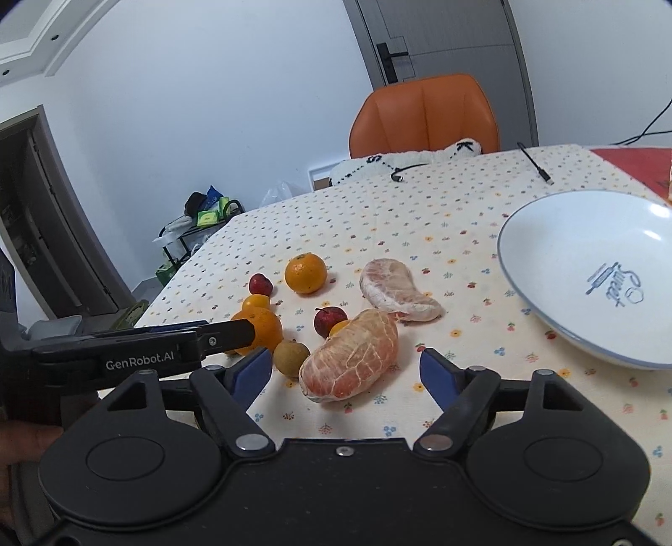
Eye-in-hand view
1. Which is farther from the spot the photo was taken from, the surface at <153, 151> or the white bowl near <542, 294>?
the surface at <153, 151>
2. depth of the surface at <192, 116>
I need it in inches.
~64.1 in
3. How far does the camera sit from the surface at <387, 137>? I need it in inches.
~36.6 in
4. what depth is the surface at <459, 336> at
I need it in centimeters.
~20.0 cm
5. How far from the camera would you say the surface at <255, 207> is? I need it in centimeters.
~195.2 cm
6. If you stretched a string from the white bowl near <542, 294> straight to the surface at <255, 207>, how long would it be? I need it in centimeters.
~196.0 cm
